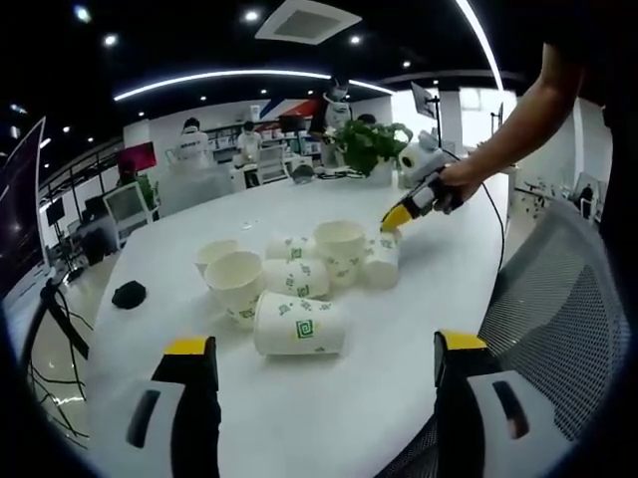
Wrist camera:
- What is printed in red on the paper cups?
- Nothing; the printed pattern is green.
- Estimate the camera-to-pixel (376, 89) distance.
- The depth is 475.0 cm.
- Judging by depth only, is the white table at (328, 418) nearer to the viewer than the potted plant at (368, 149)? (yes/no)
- Yes.
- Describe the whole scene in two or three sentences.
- A wide-angle view shows a large white table in an office-like room with a dark ceiling and bright lights. Several paper cups with green patterns are grouped on the table, some standing and some on their sides, while a person's arm reaches in from the right holding a yellow-tipped gripper. People and a leafy plant can be seen in the background.
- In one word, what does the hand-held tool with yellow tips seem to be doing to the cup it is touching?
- Grasping
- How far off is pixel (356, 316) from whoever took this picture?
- Roughly 26.0 cm.
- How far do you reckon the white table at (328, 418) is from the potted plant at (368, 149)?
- I get 83.4 cm.
